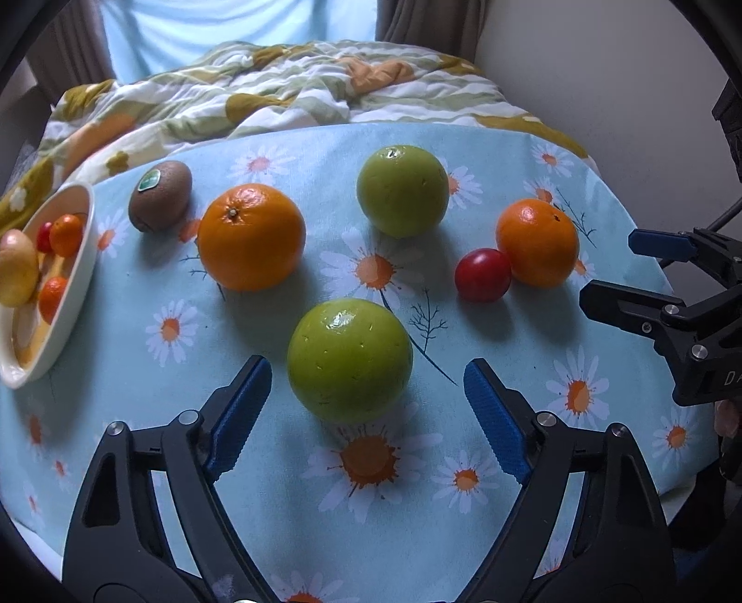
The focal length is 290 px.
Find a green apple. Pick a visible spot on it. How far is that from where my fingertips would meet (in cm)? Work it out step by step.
Where the fingertips would meet: at (368, 358), depth ≈ 13.1 cm
Green apple: at (348, 365), depth ≈ 9.3 cm
Forward = object depth - fingertip depth = 9.3 - 13.1 = -3.8 cm
Right of the fingertips ≈ -0.7 cm
Down from the fingertips ≈ -0.7 cm
Straight-line distance = √(forward² + right² + down²) = √((-3.8)² + (-0.7)² + (-0.7)²) = 3.9 cm
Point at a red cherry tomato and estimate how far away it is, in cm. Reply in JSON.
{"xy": [482, 275], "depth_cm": 14.3}
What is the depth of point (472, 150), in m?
0.23
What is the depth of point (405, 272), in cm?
16.8
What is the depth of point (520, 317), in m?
0.16
